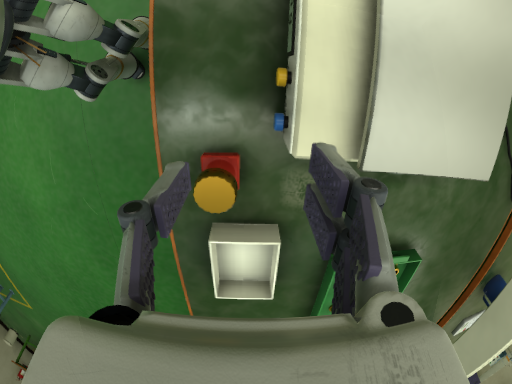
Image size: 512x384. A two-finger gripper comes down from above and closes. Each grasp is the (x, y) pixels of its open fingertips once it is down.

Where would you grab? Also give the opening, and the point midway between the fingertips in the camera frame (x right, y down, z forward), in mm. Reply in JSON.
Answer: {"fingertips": [[189, 172], [247, 188]], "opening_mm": 66, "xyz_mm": [-41, -13, 263]}

